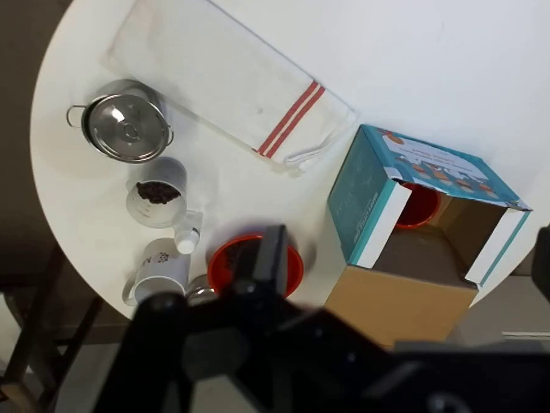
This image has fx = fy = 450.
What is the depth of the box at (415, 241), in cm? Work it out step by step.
Real size ≈ 28.5 cm
Endpoints: (332, 188), (481, 284)
Size in the image = sqrt((481 - 332)^2 + (284 - 188)^2) = 177 px
Depth = focal length * real size / size in the image = 450 * 28.5 / 177 = 72.5 cm
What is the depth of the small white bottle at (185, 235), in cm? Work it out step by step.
Real size ≈ 7.5 cm
Endpoints: (183, 254), (189, 210)
Size in the image = sqrt((189 - 183)^2 + (254 - 210)^2) = 44 px
Depth = focal length * real size / size in the image = 450 * 7.5 / 44 = 76.7 cm
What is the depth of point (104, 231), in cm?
77.2
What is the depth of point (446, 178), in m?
0.647
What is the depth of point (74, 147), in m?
0.685
